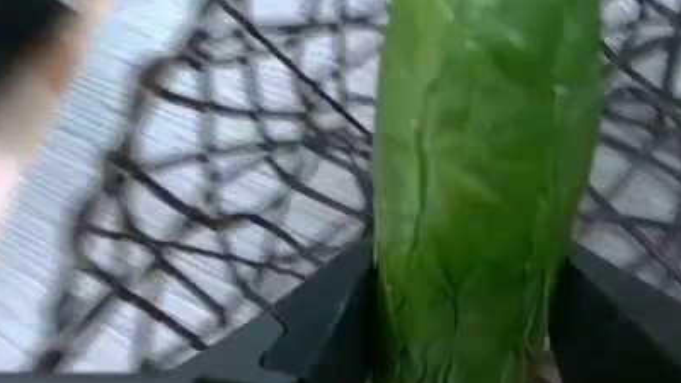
Operator: vertical offset, wrist-cam image, gripper line to the cucumber
(Unit: metres)
Robot: up: 0.034
